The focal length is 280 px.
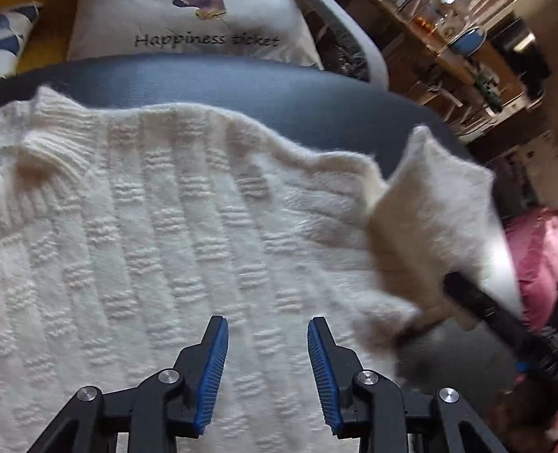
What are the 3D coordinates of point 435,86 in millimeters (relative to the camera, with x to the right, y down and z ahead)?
(625, -570, 878)

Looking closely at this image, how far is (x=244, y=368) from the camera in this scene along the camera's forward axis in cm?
13.4

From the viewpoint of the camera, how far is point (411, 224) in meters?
0.179

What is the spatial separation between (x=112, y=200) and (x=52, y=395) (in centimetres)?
11.1

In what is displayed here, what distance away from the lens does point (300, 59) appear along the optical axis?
0.530 m

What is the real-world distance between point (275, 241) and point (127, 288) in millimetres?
91

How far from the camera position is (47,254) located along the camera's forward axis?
0.349 ft

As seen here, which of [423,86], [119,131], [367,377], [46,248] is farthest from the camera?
[423,86]

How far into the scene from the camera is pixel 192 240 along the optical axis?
0.487 ft

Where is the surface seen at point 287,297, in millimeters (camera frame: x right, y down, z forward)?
(5, 42, 161)

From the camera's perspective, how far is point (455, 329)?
0.770 ft

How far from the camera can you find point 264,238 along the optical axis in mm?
169

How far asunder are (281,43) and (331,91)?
31.7 cm

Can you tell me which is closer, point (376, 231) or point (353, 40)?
point (376, 231)

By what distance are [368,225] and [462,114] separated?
153.9 cm

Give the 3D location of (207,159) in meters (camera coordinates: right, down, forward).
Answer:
(-0.045, -0.043, 0.168)

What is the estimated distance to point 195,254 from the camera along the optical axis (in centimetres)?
14.6

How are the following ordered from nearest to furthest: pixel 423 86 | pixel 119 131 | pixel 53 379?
pixel 53 379 → pixel 119 131 → pixel 423 86

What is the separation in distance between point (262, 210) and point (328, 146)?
105 millimetres

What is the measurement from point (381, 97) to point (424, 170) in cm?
22.4

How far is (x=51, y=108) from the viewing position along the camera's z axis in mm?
117

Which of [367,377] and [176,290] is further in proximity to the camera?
[176,290]

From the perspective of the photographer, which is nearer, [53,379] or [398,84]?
[53,379]
